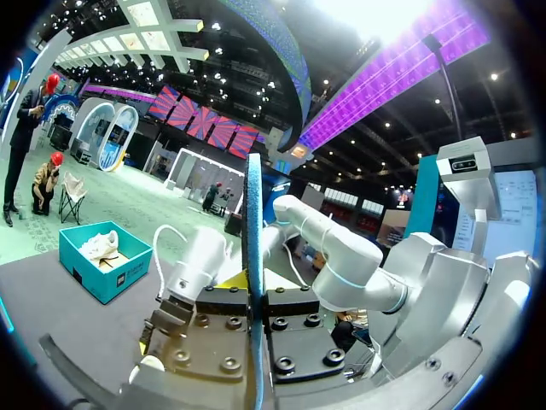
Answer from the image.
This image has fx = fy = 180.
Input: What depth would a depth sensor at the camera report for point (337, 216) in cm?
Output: Roughly 677cm from the viewpoint.
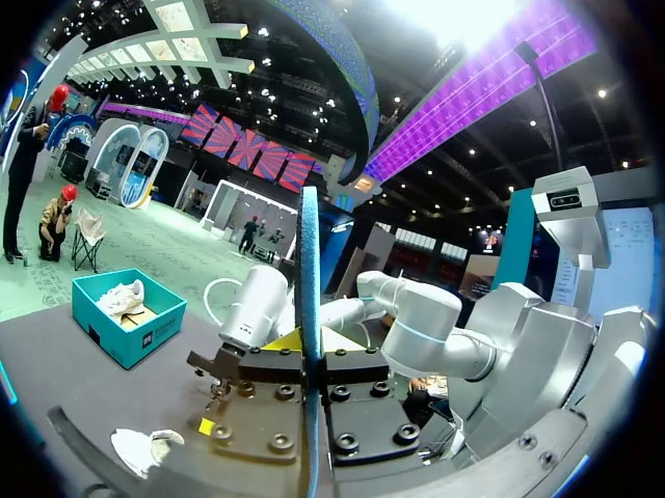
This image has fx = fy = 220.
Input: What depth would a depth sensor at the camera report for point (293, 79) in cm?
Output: Roughly 438cm from the viewpoint.
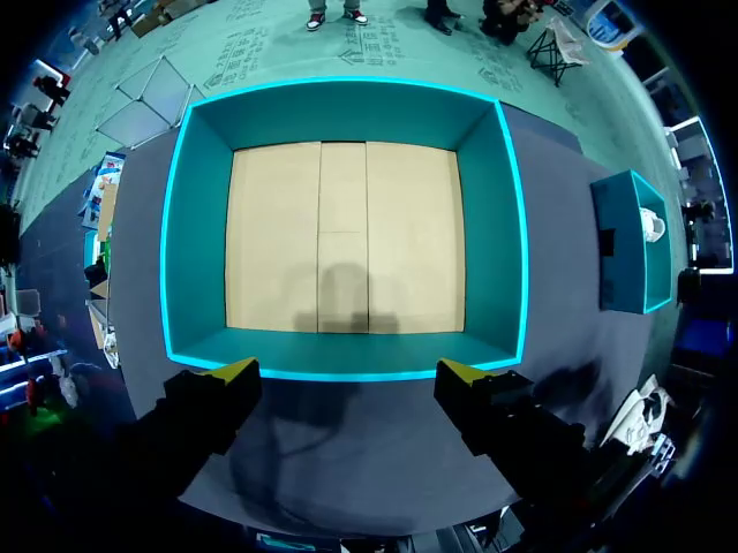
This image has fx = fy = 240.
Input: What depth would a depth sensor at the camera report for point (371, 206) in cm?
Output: Roughly 33cm from the viewpoint.
